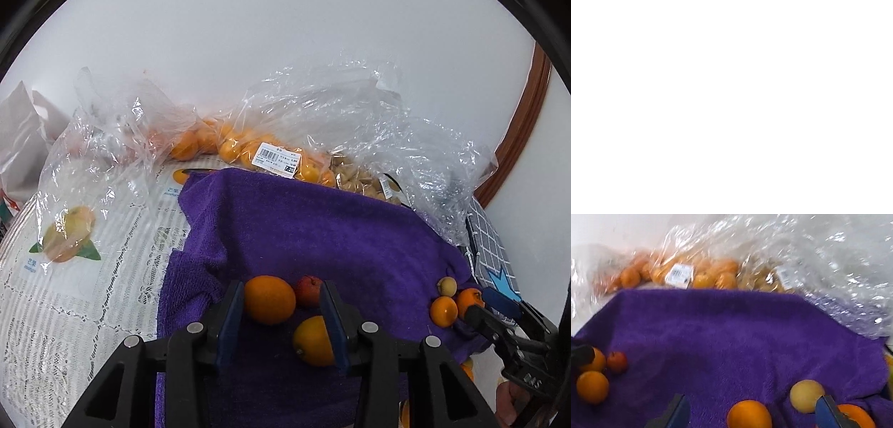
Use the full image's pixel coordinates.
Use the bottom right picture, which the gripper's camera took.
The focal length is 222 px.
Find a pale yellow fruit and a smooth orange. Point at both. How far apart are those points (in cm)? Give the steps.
Pale yellow fruit: pixel (807, 396), depth ≈ 15.4 cm
Smooth orange: pixel (750, 422), depth ≈ 13.6 cm
Gap across the image ≈ 4.3 cm
Depth gap = 15.4 − 13.6 = 1.8 cm
Distance = √(gap across the image² + depth gap²) = √(4.3² + 1.8²) = 4.7 cm
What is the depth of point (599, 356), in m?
0.189
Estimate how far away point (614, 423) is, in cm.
15.8
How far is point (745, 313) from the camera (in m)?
0.255
